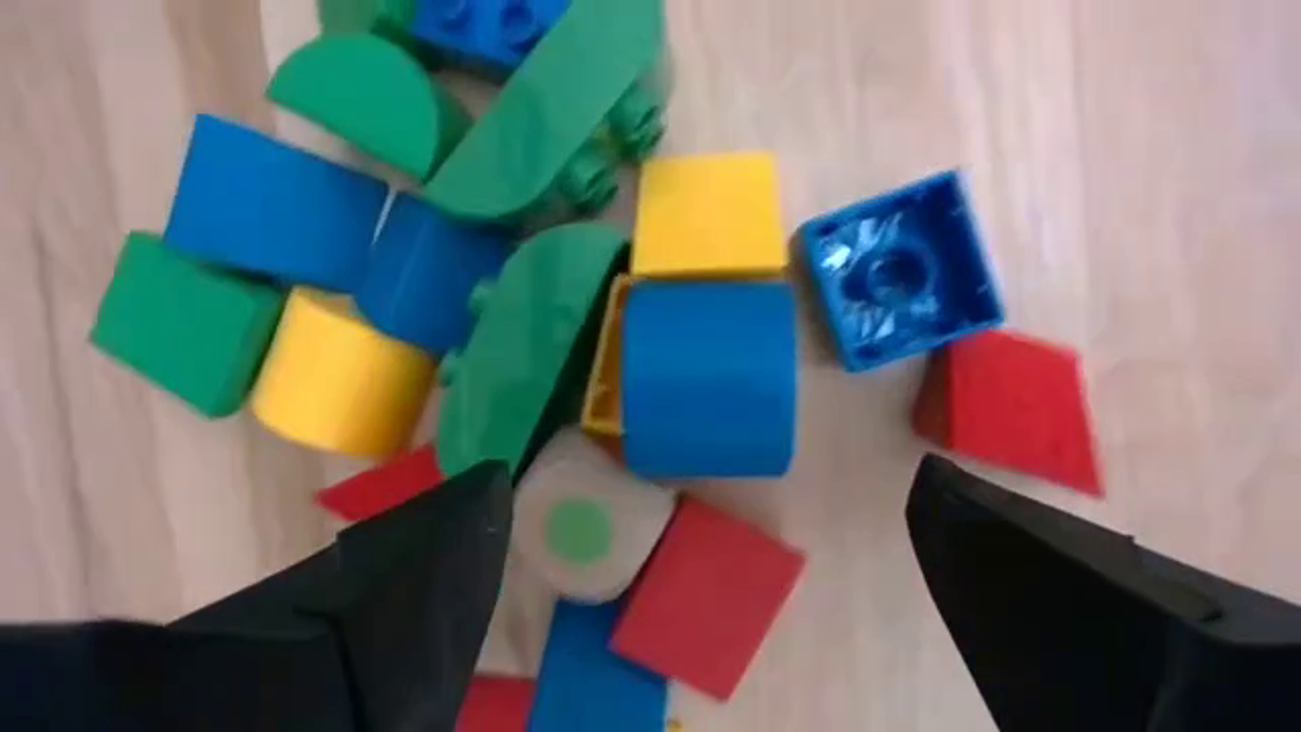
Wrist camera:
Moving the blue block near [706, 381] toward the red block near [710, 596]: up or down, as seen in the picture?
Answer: down
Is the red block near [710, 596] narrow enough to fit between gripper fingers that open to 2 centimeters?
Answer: nope
